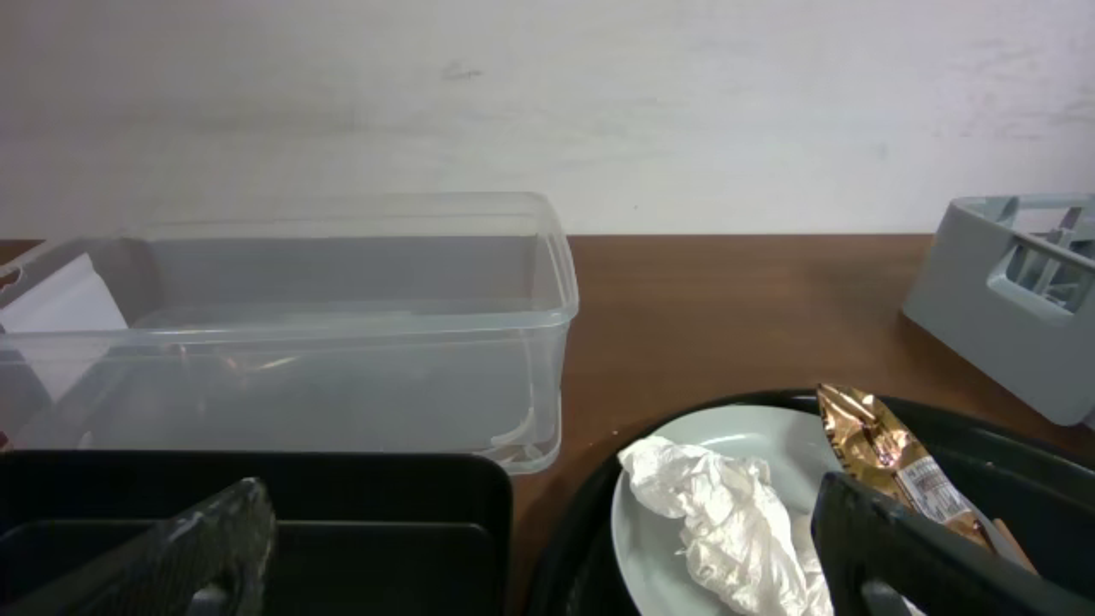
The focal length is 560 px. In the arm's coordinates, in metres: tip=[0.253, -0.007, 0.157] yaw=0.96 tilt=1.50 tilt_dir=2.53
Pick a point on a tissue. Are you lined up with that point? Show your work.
Tissue: at (702, 486)
Going straight down, the gripper lands: below the picture
Offset right in the picture ~ 0.081 m
Offset up in the picture ~ 0.131 m
Picture right, in the arm's axes = (cos(yaw), sin(yaw)) = (cos(0.96), sin(0.96)) = (0.574, 0.819)
Picture up, in the arm's axes = (-sin(yaw), cos(yaw)) = (-0.819, 0.574)
Move = offset right * picture right + offset up * picture up = 0.081 * (0.574, 0.819) + 0.131 * (-0.819, 0.574) = (-0.061, 0.142) m
Target = tip + move = (0.253, -0.007) + (-0.061, 0.142) = (0.192, 0.135) m
Distance to move = sqrt((-0.061)**2 + 0.142**2) = 0.155 m
Lined up (within 0.02 m)? 0.155 >= 0.02, so no
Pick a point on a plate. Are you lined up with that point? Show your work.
Plate: at (770, 433)
Going straight down, the gripper lands: below the picture
Offset right in the picture ~ 0.139 m
Offset up in the picture ~ 0.189 m
Picture right, in the arm's axes = (cos(yaw), sin(yaw)) = (cos(0.96), sin(0.96)) = (0.574, 0.819)
Picture up, in the arm's axes = (-sin(yaw), cos(yaw)) = (-0.819, 0.574)
Move = offset right * picture right + offset up * picture up = 0.139 * (0.574, 0.819) + 0.189 * (-0.819, 0.574) = (-0.075, 0.222) m
Target = tip + move = (0.253, -0.007) + (-0.075, 0.222) = (0.178, 0.215) m
Distance to move = sqrt((-0.075)**2 + 0.222**2) = 0.234 m
Lined up (within 0.02 m)? 0.234 >= 0.02, so no
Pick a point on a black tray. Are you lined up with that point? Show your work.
Black tray: at (1029, 485)
Going straight down, the gripper lands: below the picture
Offset right in the picture ~ 0.282 m
Offset up in the picture ~ 0.160 m
Picture right, in the arm's axes = (cos(yaw), sin(yaw)) = (cos(0.96), sin(0.96)) = (0.574, 0.819)
Picture up, in the arm's axes = (-sin(yaw), cos(yaw)) = (-0.819, 0.574)
Move = offset right * picture right + offset up * picture up = 0.282 * (0.574, 0.819) + 0.160 * (-0.819, 0.574) = (0.031, 0.323) m
Target = tip + move = (0.253, -0.007) + (0.031, 0.323) = (0.284, 0.316) m
Distance to move = sqrt(0.031**2 + 0.323**2) = 0.324 m
Lined up (within 0.02 m)? 0.324 >= 0.02, so no
